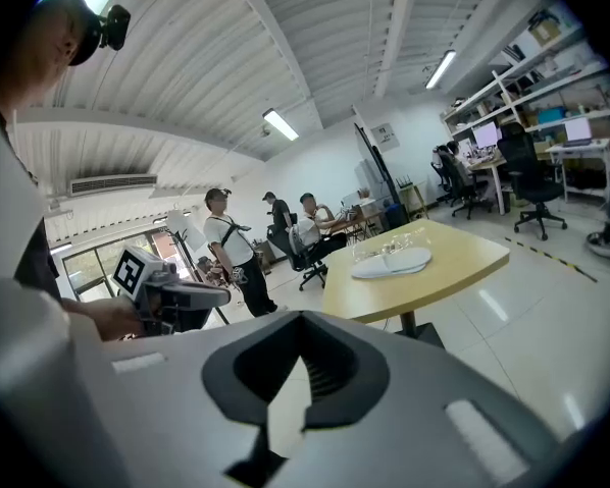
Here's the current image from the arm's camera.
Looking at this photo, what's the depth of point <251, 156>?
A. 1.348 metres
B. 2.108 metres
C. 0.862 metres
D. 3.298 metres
D.
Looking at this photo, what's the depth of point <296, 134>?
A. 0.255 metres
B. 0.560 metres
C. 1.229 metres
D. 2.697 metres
D.
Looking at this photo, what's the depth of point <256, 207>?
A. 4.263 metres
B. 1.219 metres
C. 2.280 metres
A.
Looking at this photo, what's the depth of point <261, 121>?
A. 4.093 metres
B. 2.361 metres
B.
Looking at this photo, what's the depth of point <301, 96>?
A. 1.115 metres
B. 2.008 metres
B.
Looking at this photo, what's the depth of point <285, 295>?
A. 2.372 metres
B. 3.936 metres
A.
